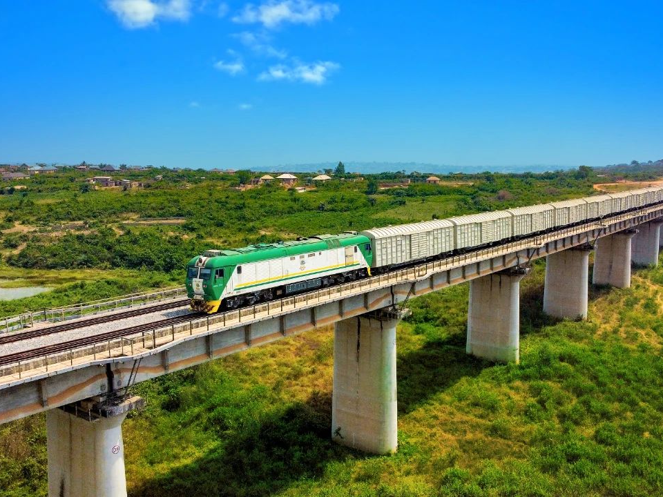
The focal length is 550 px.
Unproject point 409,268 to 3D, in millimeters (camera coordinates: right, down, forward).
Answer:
(4843, 1227, 34140)

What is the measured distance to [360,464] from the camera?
28777 millimetres

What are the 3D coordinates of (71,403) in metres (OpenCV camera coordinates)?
(-9.08, 5.45, 20.21)

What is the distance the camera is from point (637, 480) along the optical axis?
25619mm

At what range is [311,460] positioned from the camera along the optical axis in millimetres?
29202

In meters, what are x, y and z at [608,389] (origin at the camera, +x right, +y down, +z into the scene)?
(18.48, 9.45, 35.82)

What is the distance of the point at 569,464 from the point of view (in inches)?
1078

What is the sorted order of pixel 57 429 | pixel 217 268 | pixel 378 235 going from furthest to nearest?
1. pixel 378 235
2. pixel 217 268
3. pixel 57 429

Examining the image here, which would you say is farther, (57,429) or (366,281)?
(366,281)

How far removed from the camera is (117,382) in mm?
20126

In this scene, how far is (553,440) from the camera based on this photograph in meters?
30.1

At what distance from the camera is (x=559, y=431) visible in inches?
1238

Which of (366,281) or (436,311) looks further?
(436,311)

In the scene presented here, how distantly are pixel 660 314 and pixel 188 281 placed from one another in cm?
4705

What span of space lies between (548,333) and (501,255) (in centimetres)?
1270

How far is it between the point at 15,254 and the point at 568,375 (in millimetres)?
75817

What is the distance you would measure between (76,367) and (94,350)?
3.59 ft

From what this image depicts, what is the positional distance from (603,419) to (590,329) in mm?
16496

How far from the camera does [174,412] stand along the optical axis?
34.8 m

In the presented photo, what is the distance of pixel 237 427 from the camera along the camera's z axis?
32343 millimetres

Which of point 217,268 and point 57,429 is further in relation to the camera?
point 217,268

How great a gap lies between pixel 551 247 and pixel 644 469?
22.0m

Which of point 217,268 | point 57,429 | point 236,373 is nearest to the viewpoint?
point 57,429
